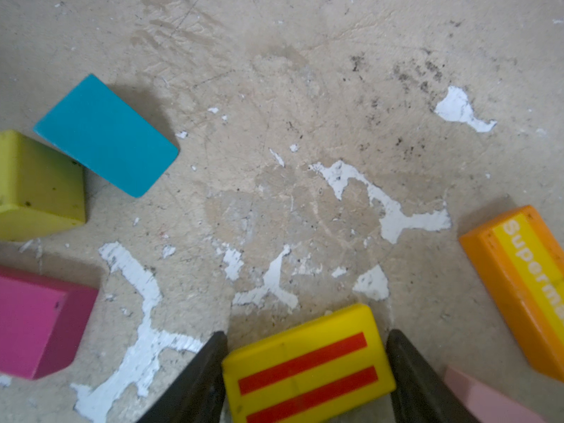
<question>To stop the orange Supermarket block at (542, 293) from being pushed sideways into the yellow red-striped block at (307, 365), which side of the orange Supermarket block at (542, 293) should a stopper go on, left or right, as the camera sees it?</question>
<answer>left</answer>
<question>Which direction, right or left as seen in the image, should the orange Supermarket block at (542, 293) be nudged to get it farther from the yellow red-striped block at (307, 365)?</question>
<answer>right</answer>
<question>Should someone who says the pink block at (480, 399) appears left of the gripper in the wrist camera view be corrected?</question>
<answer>yes</answer>
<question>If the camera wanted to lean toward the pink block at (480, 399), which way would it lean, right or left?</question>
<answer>right</answer>
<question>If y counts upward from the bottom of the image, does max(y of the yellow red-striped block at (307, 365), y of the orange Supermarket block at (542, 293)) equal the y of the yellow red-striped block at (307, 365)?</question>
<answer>no</answer>
